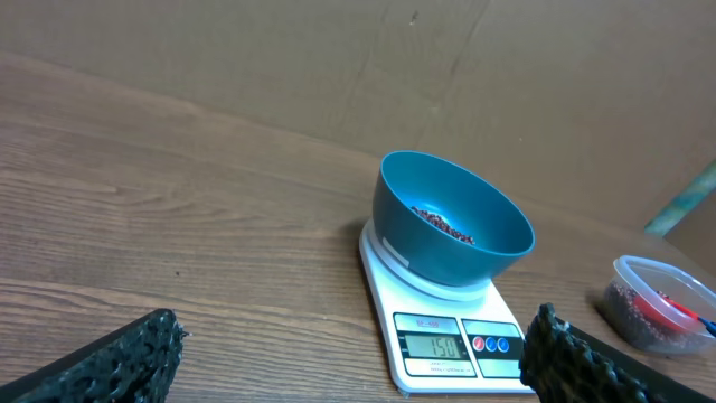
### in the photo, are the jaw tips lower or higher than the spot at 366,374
In the photo, the jaw tips appear higher than the spot at 366,374.

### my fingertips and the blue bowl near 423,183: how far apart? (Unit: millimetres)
I estimate 354 millimetres.

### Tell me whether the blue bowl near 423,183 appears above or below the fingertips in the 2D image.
In the 2D image, the blue bowl near 423,183 is above the fingertips.

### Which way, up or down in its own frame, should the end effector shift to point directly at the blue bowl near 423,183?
The gripper should go down.

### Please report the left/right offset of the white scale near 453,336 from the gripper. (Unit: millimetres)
I'd say 85 millimetres to the right.

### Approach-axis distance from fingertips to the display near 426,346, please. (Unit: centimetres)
Roughly 14.8 centimetres.

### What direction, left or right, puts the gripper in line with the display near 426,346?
right

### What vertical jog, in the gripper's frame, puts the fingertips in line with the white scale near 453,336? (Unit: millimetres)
It's 176 millimetres down in the gripper's frame.

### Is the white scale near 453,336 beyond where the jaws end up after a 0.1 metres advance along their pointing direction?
yes

